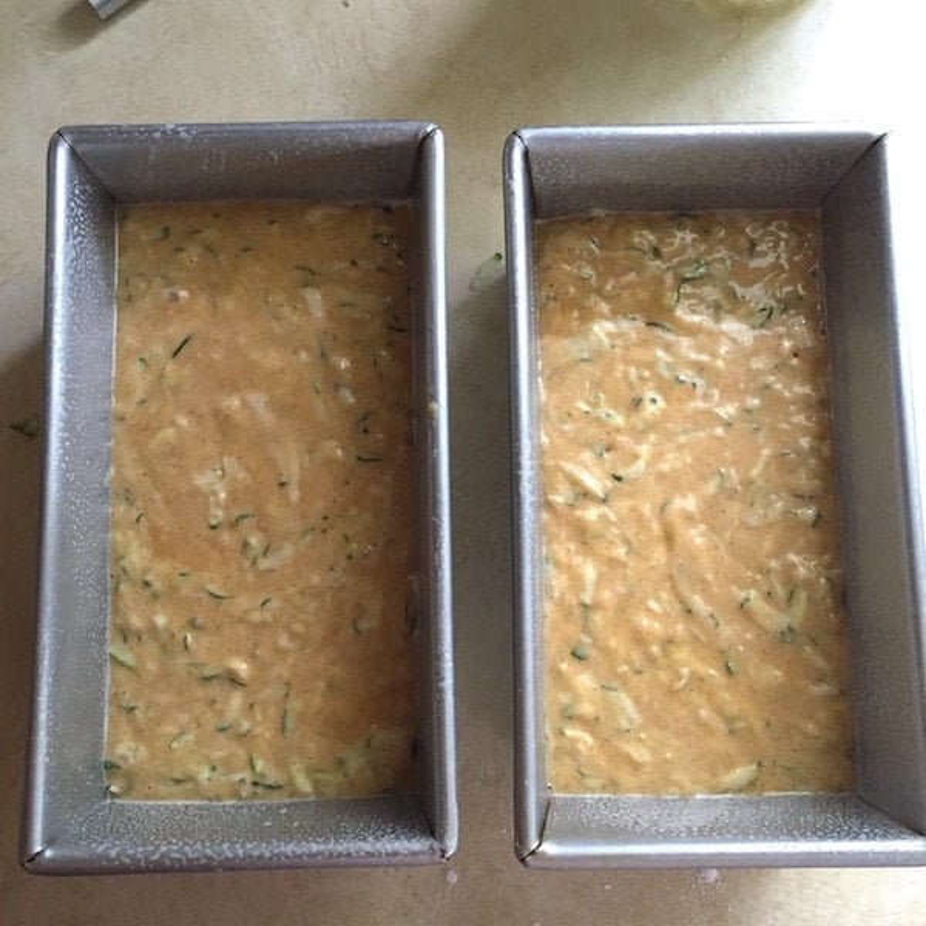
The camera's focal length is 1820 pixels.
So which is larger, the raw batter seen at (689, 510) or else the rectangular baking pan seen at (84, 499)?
rectangular baking pan
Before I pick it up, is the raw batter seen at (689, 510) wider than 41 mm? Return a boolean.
true
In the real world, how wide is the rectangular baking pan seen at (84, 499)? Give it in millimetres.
131
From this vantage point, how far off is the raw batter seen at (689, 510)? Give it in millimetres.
608
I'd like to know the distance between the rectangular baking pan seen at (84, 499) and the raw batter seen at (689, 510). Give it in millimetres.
200
